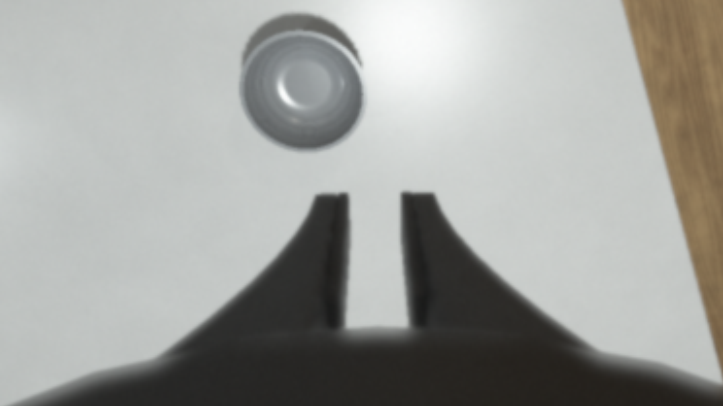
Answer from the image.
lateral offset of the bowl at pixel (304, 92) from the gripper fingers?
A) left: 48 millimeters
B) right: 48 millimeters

A

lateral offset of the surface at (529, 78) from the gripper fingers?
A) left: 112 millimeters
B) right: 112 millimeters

B

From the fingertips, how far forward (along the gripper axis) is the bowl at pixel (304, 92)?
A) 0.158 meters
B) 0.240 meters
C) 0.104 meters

B

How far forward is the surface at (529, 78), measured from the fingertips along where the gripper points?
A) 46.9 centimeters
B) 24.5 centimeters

B

